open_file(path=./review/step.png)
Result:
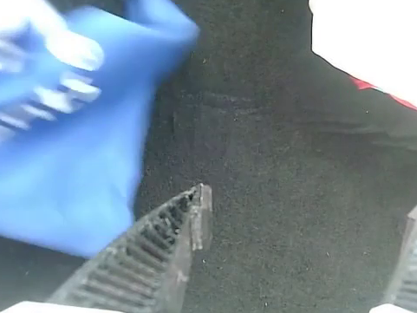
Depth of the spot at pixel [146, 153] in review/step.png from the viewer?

Approximately 26.3 cm.

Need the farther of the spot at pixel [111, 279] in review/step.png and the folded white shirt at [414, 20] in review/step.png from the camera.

The folded white shirt at [414, 20] in review/step.png.

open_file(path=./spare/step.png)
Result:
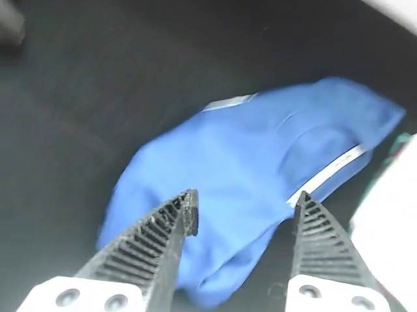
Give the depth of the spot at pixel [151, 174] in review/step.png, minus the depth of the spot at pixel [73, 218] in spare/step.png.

-5.1 cm.

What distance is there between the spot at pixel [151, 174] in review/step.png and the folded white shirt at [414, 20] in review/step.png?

Approximately 17.9 cm.

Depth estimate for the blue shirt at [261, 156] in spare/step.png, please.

Approximately 30.2 cm.

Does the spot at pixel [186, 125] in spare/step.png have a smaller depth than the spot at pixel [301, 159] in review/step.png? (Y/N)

N.

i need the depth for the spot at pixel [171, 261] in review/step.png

Approximately 13.5 cm.

